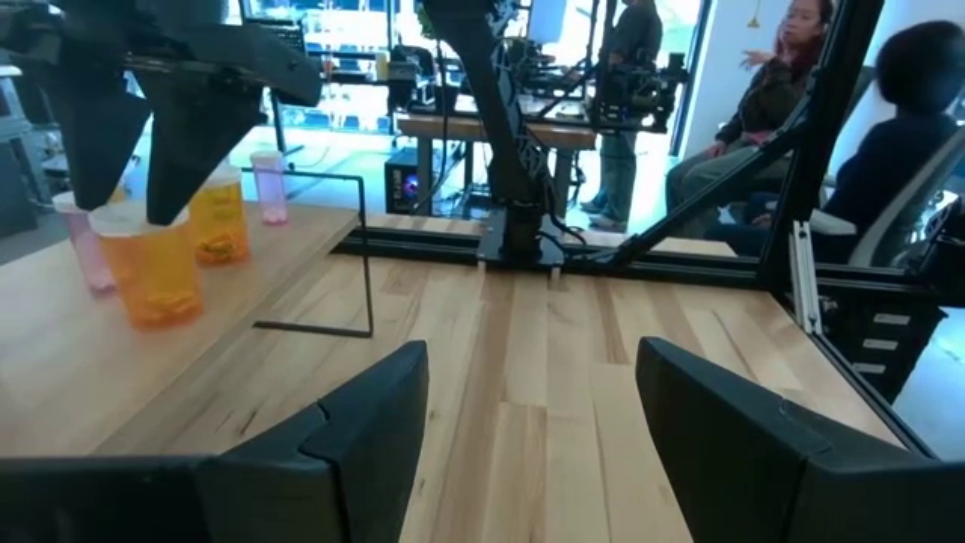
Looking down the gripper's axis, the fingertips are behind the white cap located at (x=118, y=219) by 15.4 cm.
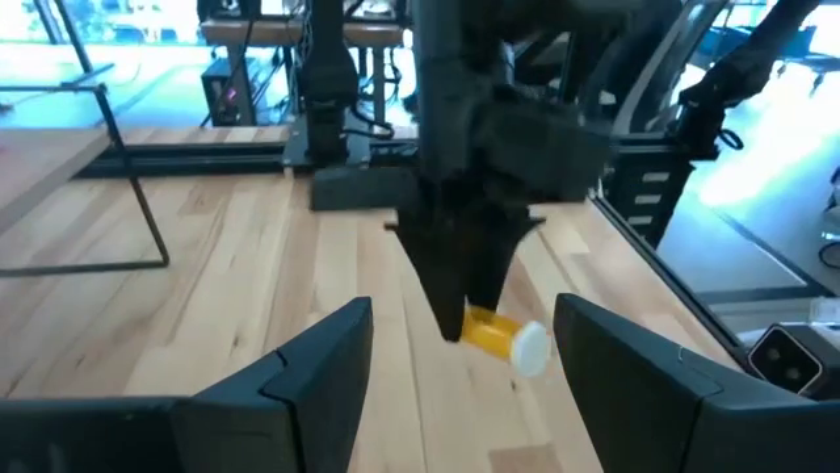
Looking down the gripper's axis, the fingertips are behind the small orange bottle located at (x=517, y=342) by 9.6 cm.
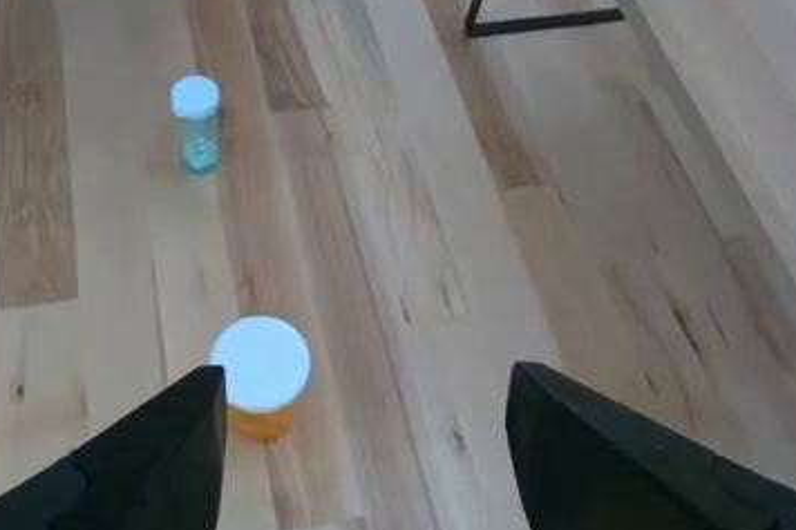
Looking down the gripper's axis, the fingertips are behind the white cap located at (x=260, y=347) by 20.2 cm.
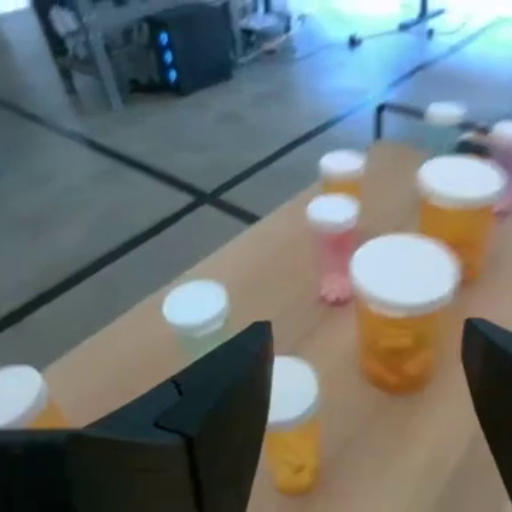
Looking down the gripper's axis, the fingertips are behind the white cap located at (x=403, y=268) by 8.6 cm.
